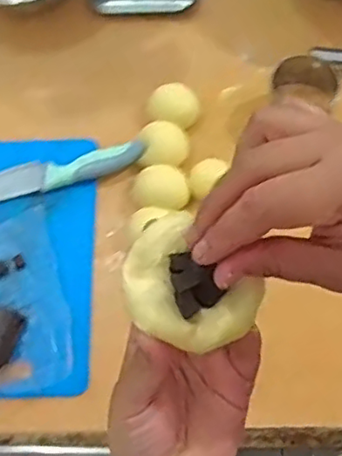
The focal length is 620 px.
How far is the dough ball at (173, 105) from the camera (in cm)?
73.4
